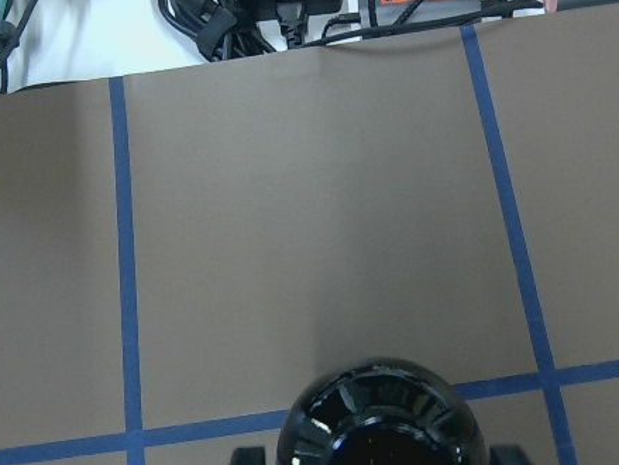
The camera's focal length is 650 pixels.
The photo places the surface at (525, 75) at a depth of 16.9 in.
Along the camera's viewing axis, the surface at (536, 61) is 17.0 in out.
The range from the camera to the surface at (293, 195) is 16.3 in.
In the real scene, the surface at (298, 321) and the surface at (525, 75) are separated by 8.7 in, point to point.
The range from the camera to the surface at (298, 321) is 15.3 in.
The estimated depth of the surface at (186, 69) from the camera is 17.6 in.
